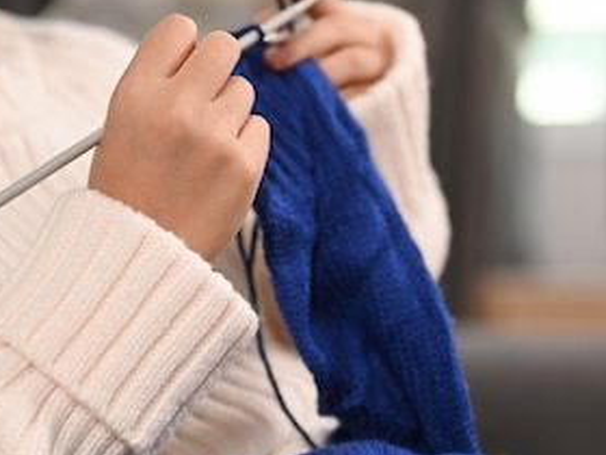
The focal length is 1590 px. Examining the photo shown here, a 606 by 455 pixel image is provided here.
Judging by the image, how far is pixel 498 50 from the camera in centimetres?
293

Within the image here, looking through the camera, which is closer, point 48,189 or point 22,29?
point 48,189

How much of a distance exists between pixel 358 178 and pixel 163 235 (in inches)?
9.5

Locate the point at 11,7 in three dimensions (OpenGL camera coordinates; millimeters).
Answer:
(-524, 396, -2855)

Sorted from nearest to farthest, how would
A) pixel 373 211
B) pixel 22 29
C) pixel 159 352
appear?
pixel 159 352 → pixel 373 211 → pixel 22 29

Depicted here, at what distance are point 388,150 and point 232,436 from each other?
0.25 metres

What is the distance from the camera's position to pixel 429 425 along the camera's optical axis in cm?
98

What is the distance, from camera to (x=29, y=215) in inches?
41.6

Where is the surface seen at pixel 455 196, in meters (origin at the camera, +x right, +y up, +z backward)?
(0.27, 0.06, -2.85)

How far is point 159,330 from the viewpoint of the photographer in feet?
2.60

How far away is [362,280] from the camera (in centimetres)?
99

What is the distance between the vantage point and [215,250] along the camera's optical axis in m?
0.83

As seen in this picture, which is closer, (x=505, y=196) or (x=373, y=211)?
(x=373, y=211)

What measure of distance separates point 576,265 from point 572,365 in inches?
75.5

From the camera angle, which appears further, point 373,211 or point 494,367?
point 494,367

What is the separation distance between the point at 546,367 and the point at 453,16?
1.61m

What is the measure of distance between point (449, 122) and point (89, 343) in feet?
6.92

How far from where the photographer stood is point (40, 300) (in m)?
0.80

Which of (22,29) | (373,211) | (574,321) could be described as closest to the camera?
(373,211)

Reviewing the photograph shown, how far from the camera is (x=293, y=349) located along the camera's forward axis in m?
1.14

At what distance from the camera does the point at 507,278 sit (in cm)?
282

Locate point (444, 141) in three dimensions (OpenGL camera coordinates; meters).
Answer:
(0.25, 0.15, -2.85)

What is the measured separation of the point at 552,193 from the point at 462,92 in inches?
19.4
